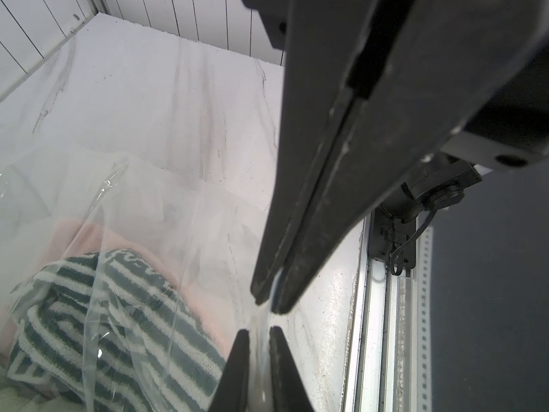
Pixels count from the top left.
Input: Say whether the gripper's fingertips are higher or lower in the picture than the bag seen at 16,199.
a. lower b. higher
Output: a.
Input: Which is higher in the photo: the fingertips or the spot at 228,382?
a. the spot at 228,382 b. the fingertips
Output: b.
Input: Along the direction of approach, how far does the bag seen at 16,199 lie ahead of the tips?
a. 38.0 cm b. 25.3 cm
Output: b.
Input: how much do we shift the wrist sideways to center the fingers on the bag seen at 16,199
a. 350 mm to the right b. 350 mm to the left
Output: b.
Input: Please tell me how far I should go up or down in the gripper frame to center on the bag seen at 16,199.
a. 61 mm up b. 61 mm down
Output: b.
